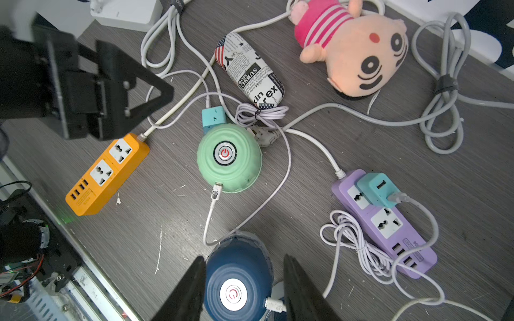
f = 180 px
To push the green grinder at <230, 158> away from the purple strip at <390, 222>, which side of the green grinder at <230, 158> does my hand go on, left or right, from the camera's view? right
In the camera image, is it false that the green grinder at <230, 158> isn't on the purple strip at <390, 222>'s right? no
